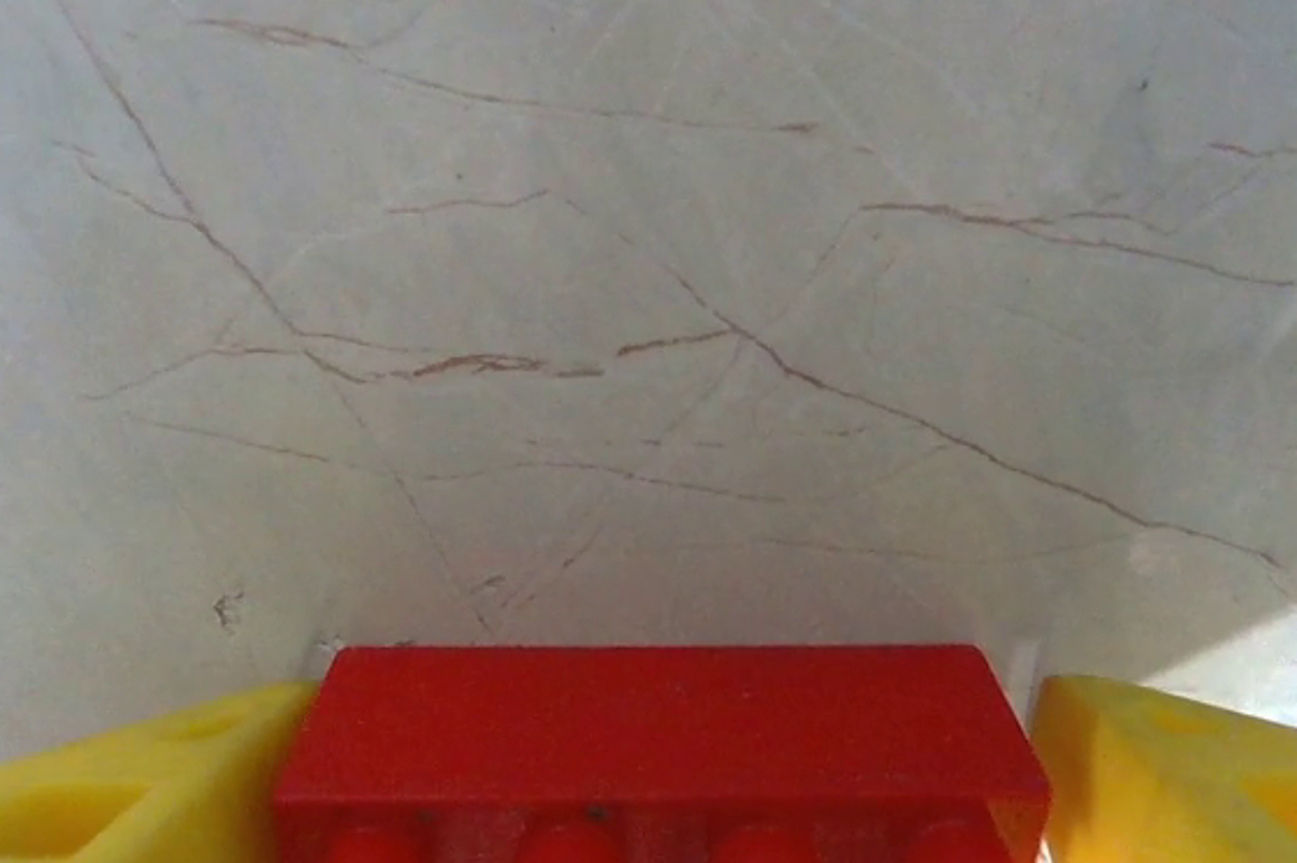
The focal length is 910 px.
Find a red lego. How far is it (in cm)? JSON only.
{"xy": [472, 792], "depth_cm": 7.3}
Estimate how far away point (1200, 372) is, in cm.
8.1
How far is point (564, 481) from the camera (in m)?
0.083
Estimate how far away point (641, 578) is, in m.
0.087
